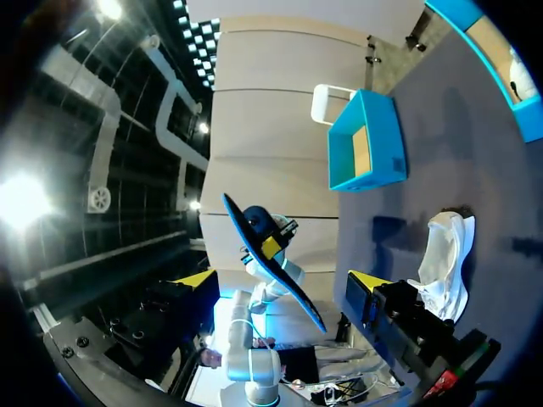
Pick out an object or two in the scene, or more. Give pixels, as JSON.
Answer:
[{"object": "insole", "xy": [271, 264]}]

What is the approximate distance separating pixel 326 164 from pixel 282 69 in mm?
1259

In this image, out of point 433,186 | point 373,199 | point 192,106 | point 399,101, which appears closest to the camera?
point 433,186

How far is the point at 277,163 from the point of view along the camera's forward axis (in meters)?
1.954

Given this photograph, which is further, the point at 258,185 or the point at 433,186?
the point at 258,185

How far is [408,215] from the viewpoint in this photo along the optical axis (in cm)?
44.4

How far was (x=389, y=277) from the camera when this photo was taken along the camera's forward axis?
502 mm

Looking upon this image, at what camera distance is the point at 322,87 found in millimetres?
1481

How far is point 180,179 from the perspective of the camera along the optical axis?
5.196m

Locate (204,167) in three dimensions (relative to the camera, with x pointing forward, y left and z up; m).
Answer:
(5.654, 2.705, 1.423)

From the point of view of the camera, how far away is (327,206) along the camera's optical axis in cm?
184.5

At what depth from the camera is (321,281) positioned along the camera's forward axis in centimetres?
212.2

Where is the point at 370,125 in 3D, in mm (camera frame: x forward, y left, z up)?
(442, -257, 247)

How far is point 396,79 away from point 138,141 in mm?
5091

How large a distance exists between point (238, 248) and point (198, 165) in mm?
4816

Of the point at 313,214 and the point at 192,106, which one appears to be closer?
the point at 313,214

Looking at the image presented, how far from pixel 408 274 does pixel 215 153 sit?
81.13 inches

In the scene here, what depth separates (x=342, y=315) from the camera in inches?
85.26
